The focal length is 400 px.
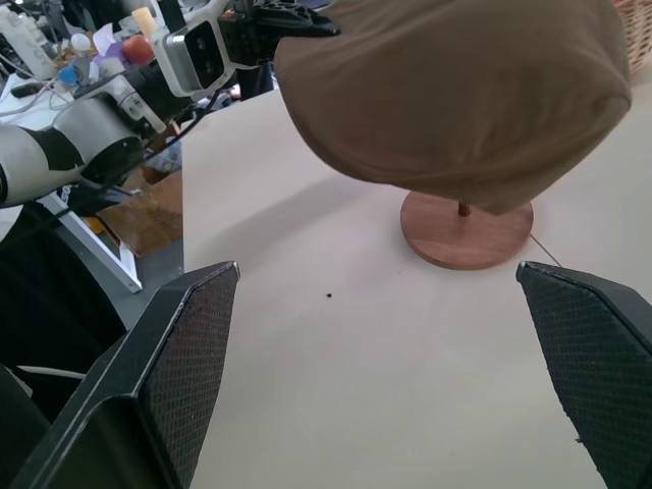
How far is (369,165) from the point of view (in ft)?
0.98

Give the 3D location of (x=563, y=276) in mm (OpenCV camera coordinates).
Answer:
(52, 7, 86)

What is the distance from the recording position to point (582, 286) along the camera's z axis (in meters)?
0.08

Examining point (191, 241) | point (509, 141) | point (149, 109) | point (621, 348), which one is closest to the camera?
point (621, 348)

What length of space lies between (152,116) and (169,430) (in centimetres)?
36.0

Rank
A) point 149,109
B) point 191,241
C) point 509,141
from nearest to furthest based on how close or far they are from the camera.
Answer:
point 509,141 < point 149,109 < point 191,241

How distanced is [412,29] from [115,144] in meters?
0.26

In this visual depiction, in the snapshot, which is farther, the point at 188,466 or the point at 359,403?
the point at 359,403

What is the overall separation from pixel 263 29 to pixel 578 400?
33.7cm

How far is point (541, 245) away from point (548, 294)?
14.34 inches

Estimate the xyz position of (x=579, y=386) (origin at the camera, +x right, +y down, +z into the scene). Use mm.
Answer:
(52, 29, 80)

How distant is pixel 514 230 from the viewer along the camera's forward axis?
0.42 metres

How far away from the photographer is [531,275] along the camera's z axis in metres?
0.10

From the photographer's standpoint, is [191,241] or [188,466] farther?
[191,241]

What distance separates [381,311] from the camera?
1.319ft

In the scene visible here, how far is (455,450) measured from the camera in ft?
0.98

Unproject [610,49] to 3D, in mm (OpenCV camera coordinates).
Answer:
(188, -126, 258)

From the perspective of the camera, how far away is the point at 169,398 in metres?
0.06

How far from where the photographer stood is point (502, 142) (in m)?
0.27

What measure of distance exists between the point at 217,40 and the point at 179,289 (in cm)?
31.0

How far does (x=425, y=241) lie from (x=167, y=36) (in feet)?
1.02

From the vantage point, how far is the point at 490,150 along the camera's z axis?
275mm

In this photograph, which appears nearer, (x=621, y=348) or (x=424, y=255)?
(x=621, y=348)
